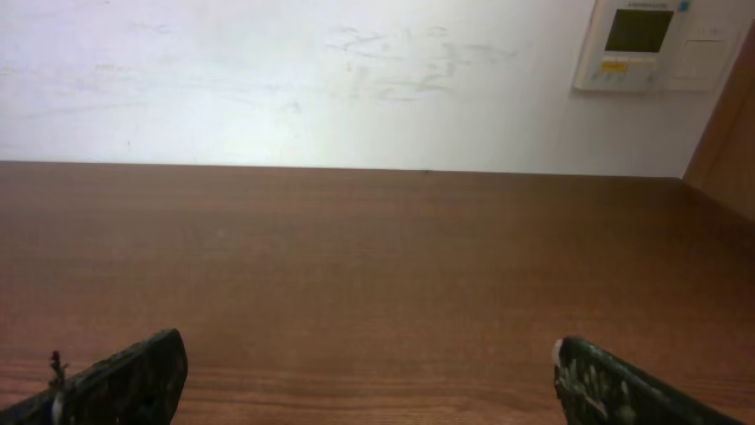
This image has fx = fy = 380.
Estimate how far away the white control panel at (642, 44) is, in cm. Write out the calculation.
True size ≈ 13.7 cm
Endpoints: (585, 42), (679, 46)
Apparent size = √((679 - 585)² + (46 - 42)²) = 94 px
Distance from the camera = focal length · true size / apparent size = 380 · 13.7 / 94 = 55.4 cm
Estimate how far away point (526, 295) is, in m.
0.376
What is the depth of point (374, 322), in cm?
33.6
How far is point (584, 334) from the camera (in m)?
0.334
